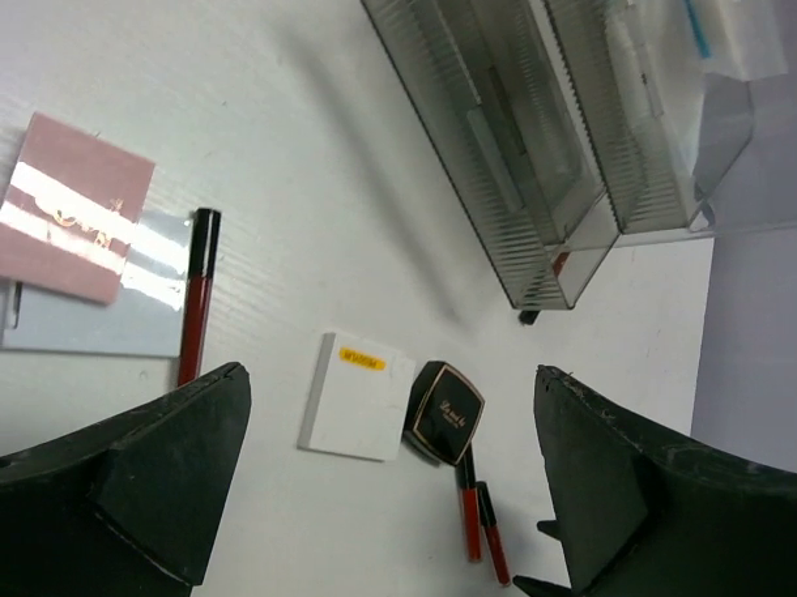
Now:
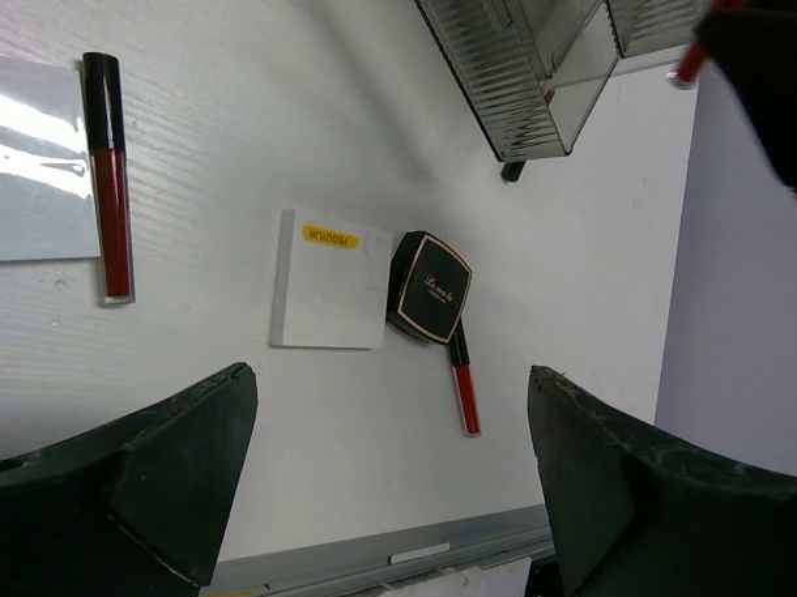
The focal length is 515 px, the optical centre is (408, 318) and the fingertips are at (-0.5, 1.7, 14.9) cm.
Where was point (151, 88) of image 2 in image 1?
[240, 233]
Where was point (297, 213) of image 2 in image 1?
[336, 336]
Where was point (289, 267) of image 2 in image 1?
[324, 380]
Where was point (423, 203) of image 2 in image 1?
[447, 338]
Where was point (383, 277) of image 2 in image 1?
[403, 398]
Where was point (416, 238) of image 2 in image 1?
[436, 367]
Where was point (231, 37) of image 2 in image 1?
[306, 199]
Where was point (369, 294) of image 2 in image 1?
[389, 411]
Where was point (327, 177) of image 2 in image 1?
[365, 309]
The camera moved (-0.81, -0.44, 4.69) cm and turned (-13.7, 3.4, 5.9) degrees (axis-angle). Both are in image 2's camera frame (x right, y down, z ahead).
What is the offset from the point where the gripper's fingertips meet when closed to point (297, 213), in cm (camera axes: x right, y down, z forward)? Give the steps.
Same point in image 1: (336, 336)
Lens distortion: small
With the camera's turn undone = (336, 336) rotated by (13.7, -3.4, -5.9) degrees = (299, 220)
Parallax in y = 220 - 213 = 7 px, too small to triangulate
Depth by eye ≈ 28.2 cm
Right of the camera = (x - centre x) × depth / focal length = (297 - 408) × 28.2 / 515 = -6.1 cm
Down from the camera = (y - centre y) × depth / focal length = (213 - 318) × 28.2 / 515 = -5.7 cm
From the fingertips = (right, down, depth) - fingertips = (-6.1, -5.7, 28.2) - (-0.5, 1.7, 14.9) = (-5.6, -7.4, 13.3) cm
Between the fingers? no
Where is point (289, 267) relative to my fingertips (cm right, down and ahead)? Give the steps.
Same point in image 1: (324, 380)
Lens distortion: small
With the camera's turn undone = (324, 380) rotated by (13.7, -3.4, -5.9) degrees = (293, 266)
Parallax in x = 293 - 289 = 4 px, too small to triangulate
Depth by eye ≈ 28.1 cm
Right of the camera = (x - centre x) × depth / focal length = (289 - 408) × 28.1 / 515 = -6.5 cm
Down from the camera = (y - centre y) × depth / focal length = (267 - 318) × 28.1 / 515 = -2.8 cm
From the fingertips = (right, down, depth) - fingertips = (-6.5, -2.8, 28.1) - (-0.5, 1.7, 14.9) = (-6.0, -4.5, 13.2) cm
Between the fingers? no
